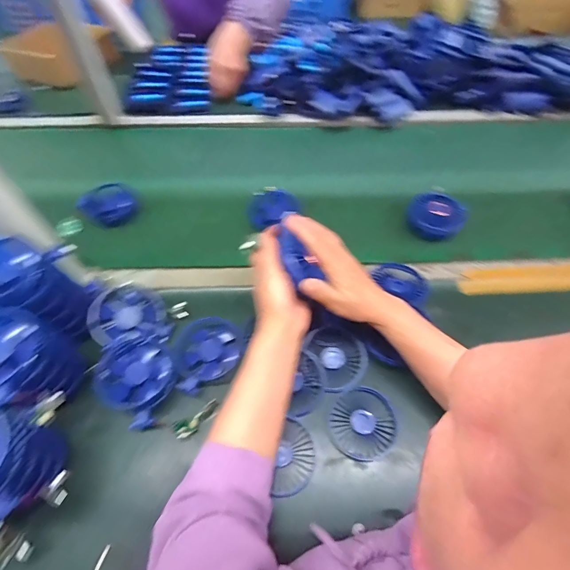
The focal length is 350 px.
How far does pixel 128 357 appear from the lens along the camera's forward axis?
17.95 inches

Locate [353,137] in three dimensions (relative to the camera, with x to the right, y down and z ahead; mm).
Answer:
(153, -328, 769)

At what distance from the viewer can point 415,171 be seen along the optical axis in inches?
28.00

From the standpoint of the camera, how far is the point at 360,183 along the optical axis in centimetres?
70.8

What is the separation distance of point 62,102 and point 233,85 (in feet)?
1.45

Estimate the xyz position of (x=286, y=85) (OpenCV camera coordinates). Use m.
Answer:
(0.004, -0.445, 0.773)

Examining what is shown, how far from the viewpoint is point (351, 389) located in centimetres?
46.8

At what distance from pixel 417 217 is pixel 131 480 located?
576mm

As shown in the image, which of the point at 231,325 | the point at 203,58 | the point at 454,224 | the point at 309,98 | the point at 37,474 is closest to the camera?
the point at 37,474

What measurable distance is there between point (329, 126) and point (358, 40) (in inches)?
7.96

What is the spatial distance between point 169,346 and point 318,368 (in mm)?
209

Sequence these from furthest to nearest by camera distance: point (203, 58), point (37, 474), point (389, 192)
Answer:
point (203, 58) > point (389, 192) > point (37, 474)

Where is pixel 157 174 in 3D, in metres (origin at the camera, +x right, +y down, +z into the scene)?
(-0.274, -0.236, 0.743)

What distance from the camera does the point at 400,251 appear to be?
62.5 cm

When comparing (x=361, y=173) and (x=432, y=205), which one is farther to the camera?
(x=361, y=173)

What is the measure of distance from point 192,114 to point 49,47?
0.35m

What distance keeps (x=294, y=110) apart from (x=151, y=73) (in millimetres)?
365

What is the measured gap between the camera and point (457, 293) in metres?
0.53

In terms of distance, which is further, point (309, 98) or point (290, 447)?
point (309, 98)

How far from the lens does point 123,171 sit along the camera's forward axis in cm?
74.7

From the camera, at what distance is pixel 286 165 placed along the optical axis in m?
0.73

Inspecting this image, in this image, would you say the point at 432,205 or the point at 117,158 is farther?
the point at 117,158

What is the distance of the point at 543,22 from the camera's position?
5.010 feet
